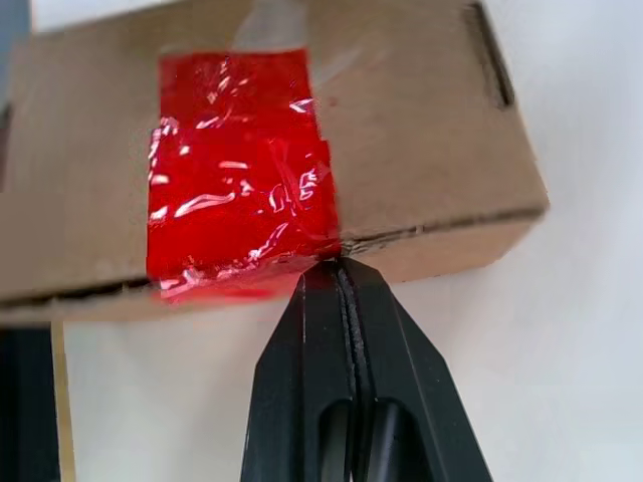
For this image, determine the depth of the spot at column 210, row 216. -> 9.0 cm
I'd like the distance from the camera to the spot at column 120, row 204. -> 9.9 cm
What's the z-distance of the spot at column 394, row 88 from the camera? -> 10.0 cm
